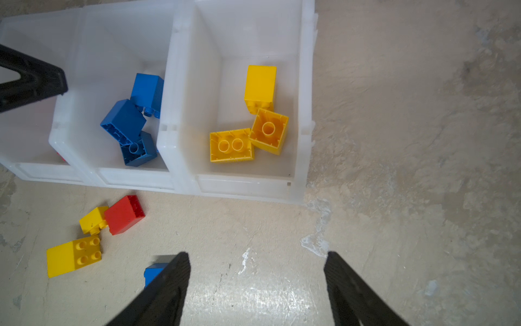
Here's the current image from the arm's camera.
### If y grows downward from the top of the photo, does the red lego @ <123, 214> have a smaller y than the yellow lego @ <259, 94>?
no

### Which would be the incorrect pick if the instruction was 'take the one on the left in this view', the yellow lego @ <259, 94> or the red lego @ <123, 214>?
the yellow lego

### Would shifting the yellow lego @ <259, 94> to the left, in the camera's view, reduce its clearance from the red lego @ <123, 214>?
yes

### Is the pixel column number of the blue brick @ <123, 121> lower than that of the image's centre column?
yes

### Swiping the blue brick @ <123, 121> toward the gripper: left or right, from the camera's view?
right

